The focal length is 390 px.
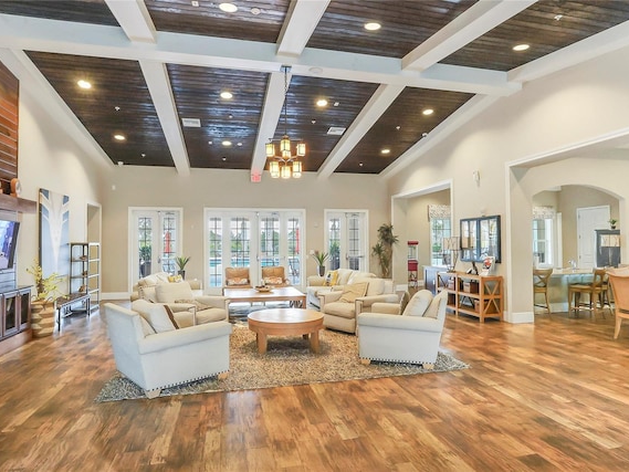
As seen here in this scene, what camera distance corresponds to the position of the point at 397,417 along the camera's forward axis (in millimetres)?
3054

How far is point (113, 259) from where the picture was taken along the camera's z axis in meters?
9.75

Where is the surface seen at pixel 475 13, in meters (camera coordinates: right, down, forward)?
(1.72, -2.36, 4.10)

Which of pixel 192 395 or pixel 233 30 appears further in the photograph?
pixel 233 30

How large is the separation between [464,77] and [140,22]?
14.7 feet

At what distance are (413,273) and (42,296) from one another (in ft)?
30.6

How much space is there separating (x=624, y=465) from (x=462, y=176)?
19.8 feet

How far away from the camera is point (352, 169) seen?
10.8 metres

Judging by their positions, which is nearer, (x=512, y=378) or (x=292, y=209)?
(x=512, y=378)

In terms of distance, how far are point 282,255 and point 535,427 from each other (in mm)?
8364

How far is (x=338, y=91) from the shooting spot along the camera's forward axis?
637 cm

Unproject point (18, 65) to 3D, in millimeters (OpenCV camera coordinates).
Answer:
(-4144, -2382, 5381)

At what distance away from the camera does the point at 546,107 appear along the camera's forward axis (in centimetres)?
573

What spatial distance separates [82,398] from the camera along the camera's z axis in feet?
11.3

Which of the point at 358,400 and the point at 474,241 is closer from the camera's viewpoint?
the point at 358,400

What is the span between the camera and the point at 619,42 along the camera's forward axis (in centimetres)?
466

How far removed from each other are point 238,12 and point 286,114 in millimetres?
2867

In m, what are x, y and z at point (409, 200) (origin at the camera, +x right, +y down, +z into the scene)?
(2.98, -1.11, 12.05)

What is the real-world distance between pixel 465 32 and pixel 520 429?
401cm

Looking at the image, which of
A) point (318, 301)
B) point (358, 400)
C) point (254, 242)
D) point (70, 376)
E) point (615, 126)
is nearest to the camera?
point (358, 400)

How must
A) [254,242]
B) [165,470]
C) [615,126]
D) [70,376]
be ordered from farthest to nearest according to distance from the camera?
[254,242], [615,126], [70,376], [165,470]

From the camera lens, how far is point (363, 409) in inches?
126

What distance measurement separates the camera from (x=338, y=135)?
8.27m
